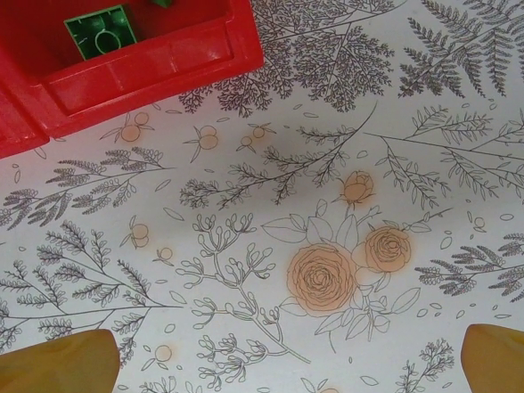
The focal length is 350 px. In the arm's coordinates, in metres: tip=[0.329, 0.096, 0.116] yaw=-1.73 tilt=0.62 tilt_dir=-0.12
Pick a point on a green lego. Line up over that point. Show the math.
Green lego: at (102, 31)
Where the gripper would land: (294, 311)
Error right in the image ≈ -0.102 m
Error up in the image ≈ 0.153 m
Image right, in the arm's axes = (cos(yaw), sin(yaw)) = (cos(-1.73), sin(-1.73)) = (-0.159, -0.987)
Image up, in the arm's axes = (-sin(yaw), cos(yaw)) = (0.987, -0.159)
Move = error right × image right + error up × image up = -0.102 × (-0.159, -0.987) + 0.153 × (0.987, -0.159) = (0.167, 0.076) m
Goal = tip + move = (0.329, 0.096) + (0.167, 0.076) = (0.496, 0.172) m
Length of the move = √(0.167² + 0.076²) = 0.183 m
Lined up before the move (within 0.02 m)? 0.183 ≥ 0.02, so no
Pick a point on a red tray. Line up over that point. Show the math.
Red tray: at (198, 44)
Where the gripper would land: (294, 311)
Error right in the image ≈ -0.045 m
Error up in the image ≈ 0.134 m
Image right, in the arm's axes = (cos(yaw), sin(yaw)) = (cos(-1.73), sin(-1.73)) = (-0.159, -0.987)
Image up, in the arm's axes = (-sin(yaw), cos(yaw)) = (0.987, -0.159)
Move = error right × image right + error up × image up = -0.045 × (-0.159, -0.987) + 0.134 × (0.987, -0.159) = (0.139, 0.023) m
Goal = tip + move = (0.329, 0.096) + (0.139, 0.023) = (0.468, 0.119) m
Length of the move = √(0.139² + 0.023²) = 0.141 m
Lined up before the move (within 0.02 m)? 0.141 ≥ 0.02, so no
